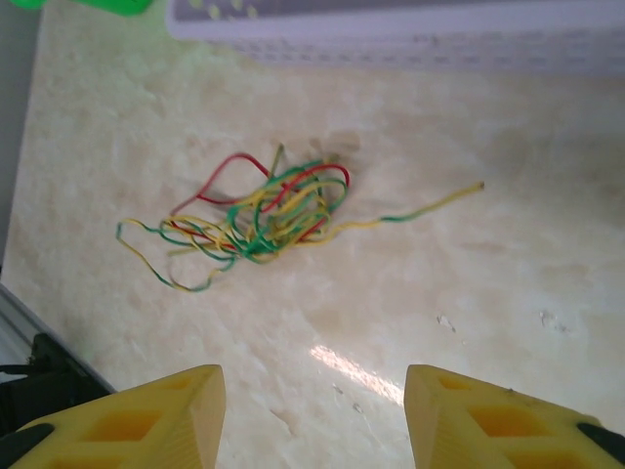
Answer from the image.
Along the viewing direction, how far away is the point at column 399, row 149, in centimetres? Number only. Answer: 23.3
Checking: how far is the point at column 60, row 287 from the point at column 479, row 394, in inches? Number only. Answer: 20.5
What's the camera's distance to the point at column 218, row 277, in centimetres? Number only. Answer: 31.5
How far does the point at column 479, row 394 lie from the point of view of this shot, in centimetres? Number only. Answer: 7.4
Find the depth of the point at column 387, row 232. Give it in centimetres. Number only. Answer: 23.6
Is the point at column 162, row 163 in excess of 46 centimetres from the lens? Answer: Nope
